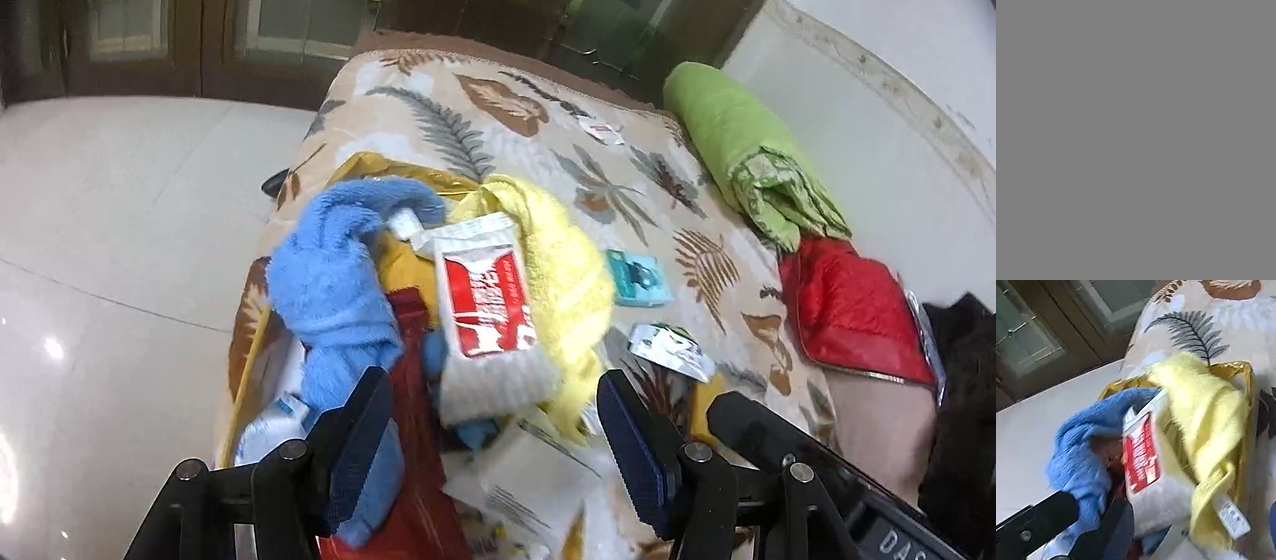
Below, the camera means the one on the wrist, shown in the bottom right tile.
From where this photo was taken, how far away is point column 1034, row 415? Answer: 170.1 cm
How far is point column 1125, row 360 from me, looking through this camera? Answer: 52.1 cm
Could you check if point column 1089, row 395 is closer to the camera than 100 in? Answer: yes
